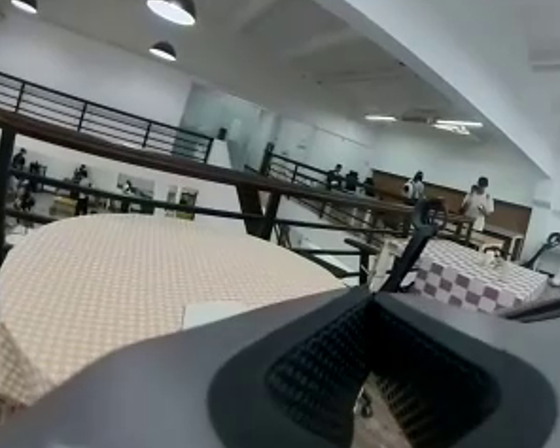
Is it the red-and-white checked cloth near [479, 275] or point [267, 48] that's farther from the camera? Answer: point [267, 48]
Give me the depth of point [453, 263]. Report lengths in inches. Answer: 66.3 inches
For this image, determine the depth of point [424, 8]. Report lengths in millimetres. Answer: 1666 millimetres
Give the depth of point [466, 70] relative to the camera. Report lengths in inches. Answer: 82.2 inches
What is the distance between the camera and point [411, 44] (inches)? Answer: 66.9 inches
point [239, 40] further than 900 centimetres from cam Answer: no
